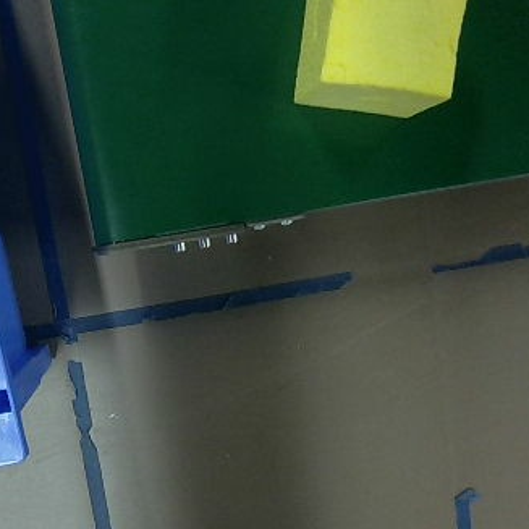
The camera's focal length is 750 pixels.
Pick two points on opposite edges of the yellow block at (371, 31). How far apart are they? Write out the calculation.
True size ~ 7.7 cm
Edges: (302, 23), (458, 42)
Size in the image = sqrt((458 - 302)**2 + (42 - 23)**2) = 157 px
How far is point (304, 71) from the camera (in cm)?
36.5
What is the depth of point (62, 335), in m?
0.47
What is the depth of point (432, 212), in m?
0.47
